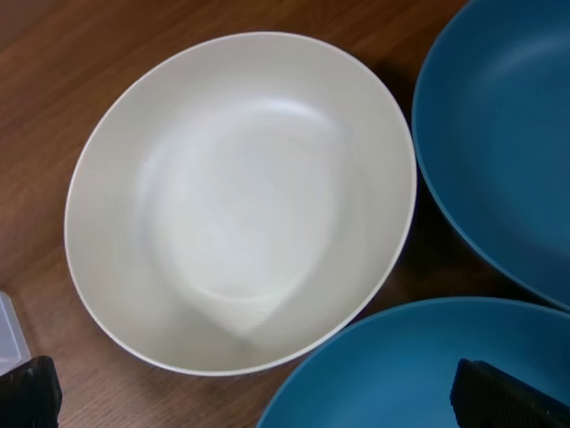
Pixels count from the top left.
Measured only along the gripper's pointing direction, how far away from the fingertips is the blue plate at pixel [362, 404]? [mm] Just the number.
79
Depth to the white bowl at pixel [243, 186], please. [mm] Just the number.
277
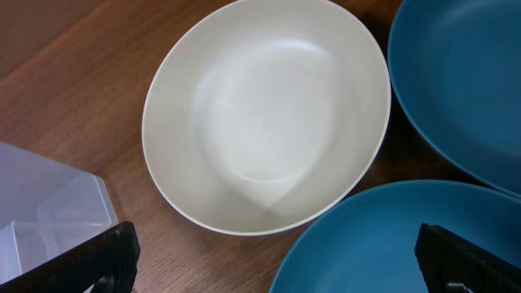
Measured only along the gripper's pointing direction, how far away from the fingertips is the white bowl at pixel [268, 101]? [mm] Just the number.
191
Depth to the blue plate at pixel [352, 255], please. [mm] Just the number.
206
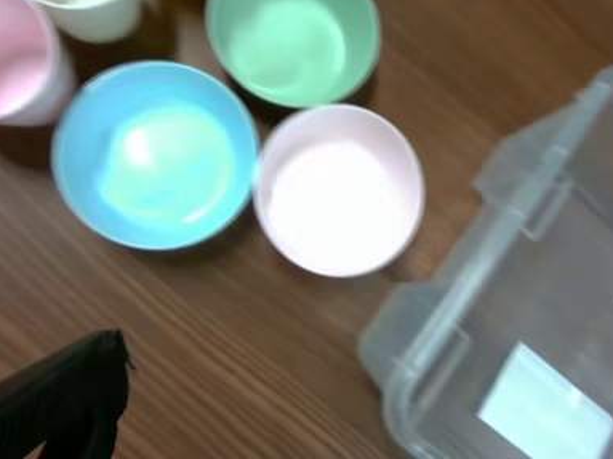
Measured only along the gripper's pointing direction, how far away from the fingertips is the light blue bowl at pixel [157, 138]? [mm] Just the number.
268
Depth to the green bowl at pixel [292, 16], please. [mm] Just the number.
410
